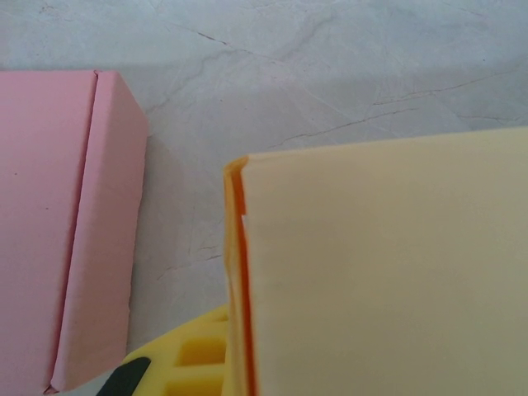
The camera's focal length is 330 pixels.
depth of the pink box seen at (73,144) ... 10.5 centimetres
